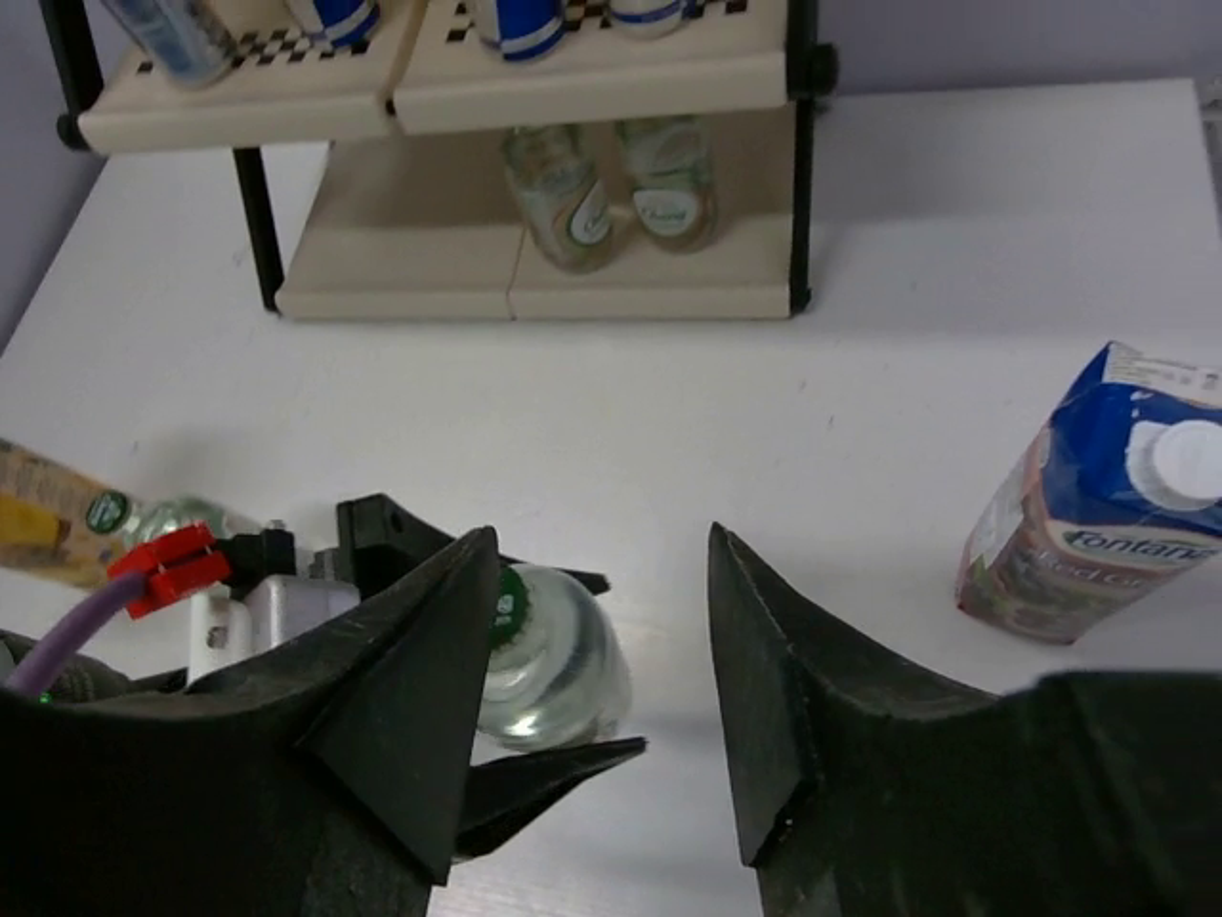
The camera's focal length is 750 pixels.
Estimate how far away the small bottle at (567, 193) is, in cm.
55.4
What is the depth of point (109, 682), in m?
0.228
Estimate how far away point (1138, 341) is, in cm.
52.1
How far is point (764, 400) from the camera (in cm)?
56.4
